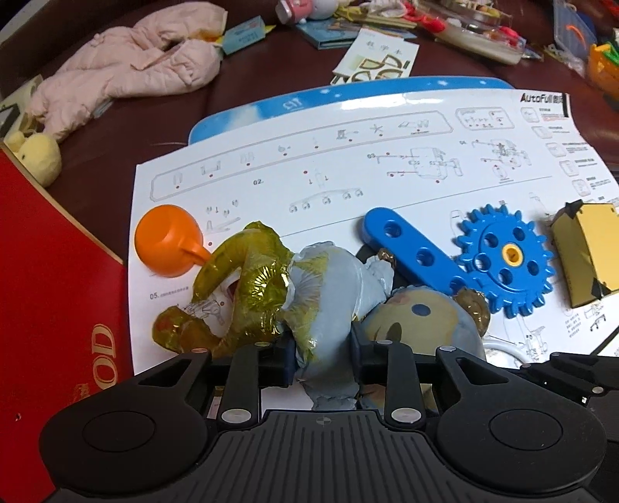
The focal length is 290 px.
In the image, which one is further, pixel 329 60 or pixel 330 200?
pixel 329 60

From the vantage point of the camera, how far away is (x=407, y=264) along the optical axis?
0.238m

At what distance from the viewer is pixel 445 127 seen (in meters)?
0.333

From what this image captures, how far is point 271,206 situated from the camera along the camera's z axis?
0.291 meters

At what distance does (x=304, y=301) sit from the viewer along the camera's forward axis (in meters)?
0.136

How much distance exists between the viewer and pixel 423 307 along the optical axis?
0.153 metres

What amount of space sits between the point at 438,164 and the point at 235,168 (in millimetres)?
239

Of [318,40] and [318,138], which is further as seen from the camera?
[318,40]

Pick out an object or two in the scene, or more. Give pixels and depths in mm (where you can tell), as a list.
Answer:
- blue perforated bar [414, 248]: 245 mm
- white instruction sheet [348, 174]: 303 mm
- pink jacket [135, 66]: 441 mm
- crumpled foil balloon [329, 286]: 141 mm
- blue gear [507, 259]: 244 mm
- yellow-and-black box [588, 252]

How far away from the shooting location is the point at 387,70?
41.3 centimetres

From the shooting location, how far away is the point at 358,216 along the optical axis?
11.12 inches

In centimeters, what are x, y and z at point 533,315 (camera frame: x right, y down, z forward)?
(21.8, 5.3, 23.3)

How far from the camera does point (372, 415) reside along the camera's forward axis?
0.204 feet

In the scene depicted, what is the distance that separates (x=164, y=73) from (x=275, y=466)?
646mm

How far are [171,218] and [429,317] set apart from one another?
22.6 cm

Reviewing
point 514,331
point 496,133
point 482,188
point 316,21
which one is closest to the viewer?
point 514,331

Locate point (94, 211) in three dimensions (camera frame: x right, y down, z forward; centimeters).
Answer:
(-32.7, -7.4, 31.9)

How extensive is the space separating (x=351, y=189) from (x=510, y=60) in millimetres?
661
